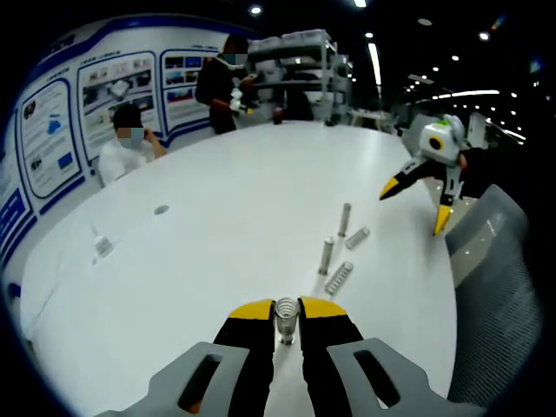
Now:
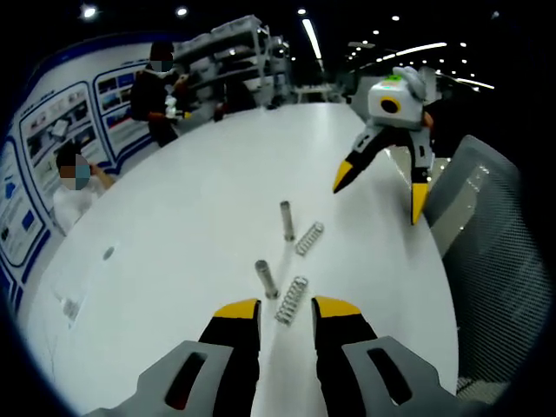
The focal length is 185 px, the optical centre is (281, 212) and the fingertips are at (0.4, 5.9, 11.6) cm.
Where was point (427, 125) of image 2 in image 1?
[461, 165]
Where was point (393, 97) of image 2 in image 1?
[439, 137]
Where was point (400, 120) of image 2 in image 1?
[440, 156]
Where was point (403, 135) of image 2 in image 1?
[441, 170]
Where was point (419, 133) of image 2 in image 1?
[453, 169]
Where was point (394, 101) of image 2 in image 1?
[439, 140]
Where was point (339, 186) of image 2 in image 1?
[385, 195]
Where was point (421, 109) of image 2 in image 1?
[458, 152]
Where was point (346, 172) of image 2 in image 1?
[392, 186]
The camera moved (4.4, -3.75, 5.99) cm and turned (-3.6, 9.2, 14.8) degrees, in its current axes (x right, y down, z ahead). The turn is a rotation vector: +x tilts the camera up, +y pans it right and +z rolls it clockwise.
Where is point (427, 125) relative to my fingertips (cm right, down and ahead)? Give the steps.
In image 1: (461, 165)
Lens distortion: too large to triangulate
Depth by eye: about 16.5 cm
Right of the camera: about 19.3 cm
Down from the camera: about -11.5 cm
Offset = (right, down, depth) - fingertips = (19.3, -11.5, 16.5) - (0.4, 5.9, 11.6) = (18.9, -17.4, 4.9) cm
Between the fingers? no
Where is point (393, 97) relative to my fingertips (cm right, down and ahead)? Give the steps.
In image 1: (439, 137)
Lens distortion: too large to triangulate
Depth by eye: about 16.3 cm
Right of the camera: about 13.7 cm
Down from the camera: about -14.2 cm
Offset = (right, down, depth) - fingertips = (13.7, -14.2, 16.3) - (0.4, 5.9, 11.6) = (13.3, -20.1, 4.7) cm
Between the fingers? no
